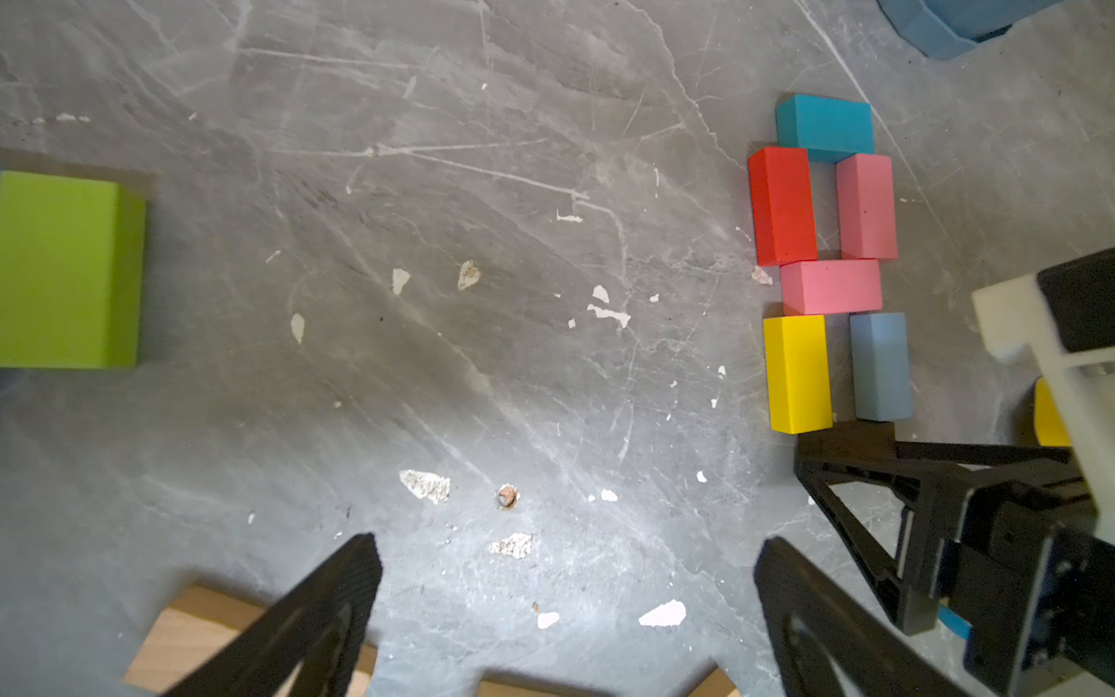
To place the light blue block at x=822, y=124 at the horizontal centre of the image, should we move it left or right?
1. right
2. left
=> 2
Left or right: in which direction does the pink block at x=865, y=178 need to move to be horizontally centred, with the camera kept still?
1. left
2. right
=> 1
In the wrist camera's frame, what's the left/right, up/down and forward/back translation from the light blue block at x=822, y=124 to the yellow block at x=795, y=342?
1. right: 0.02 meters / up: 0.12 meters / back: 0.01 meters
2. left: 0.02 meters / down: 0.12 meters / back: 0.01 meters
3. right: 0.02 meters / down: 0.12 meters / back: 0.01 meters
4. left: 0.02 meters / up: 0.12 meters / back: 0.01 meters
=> 2
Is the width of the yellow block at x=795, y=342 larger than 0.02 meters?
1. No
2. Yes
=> 2
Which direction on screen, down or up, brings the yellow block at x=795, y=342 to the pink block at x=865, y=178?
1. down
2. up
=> 2
